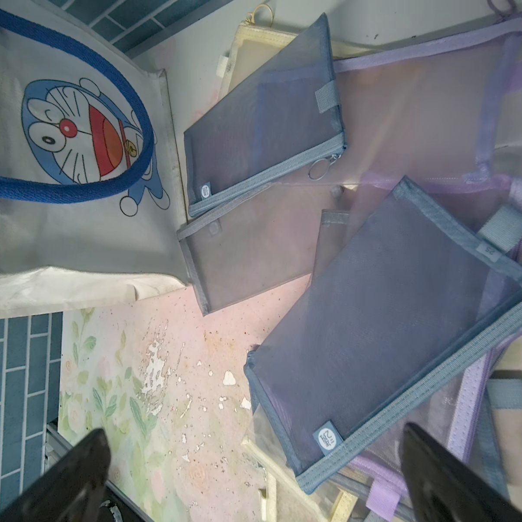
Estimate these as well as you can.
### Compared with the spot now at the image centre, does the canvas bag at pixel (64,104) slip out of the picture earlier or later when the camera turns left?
later

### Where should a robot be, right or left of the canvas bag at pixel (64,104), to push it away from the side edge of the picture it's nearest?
left

